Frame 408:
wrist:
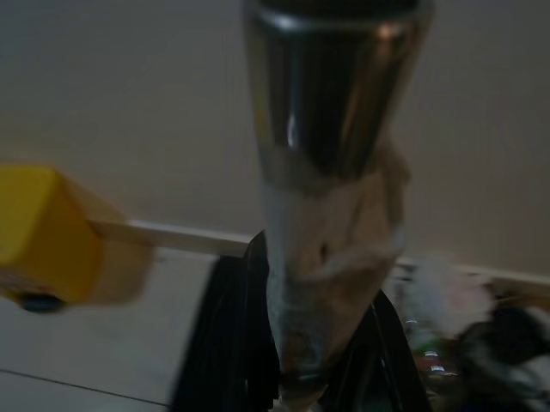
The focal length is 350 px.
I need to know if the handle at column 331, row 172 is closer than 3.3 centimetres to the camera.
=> no
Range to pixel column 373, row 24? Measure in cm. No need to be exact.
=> 8 centimetres
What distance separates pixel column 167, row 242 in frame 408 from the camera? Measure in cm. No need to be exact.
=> 93 centimetres
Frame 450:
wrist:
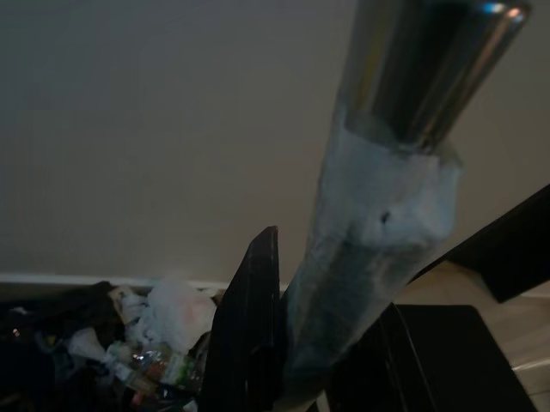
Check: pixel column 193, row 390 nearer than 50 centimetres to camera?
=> no
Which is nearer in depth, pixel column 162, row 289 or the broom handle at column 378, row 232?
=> the broom handle at column 378, row 232
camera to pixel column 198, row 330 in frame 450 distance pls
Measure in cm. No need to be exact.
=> 77 centimetres
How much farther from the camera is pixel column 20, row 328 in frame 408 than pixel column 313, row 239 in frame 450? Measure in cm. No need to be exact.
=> 78 centimetres
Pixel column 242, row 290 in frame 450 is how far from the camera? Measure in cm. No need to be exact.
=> 7 centimetres
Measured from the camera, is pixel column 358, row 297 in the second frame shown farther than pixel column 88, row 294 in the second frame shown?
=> no
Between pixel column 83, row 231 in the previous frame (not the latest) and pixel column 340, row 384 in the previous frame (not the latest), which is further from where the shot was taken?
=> pixel column 83, row 231 in the previous frame (not the latest)
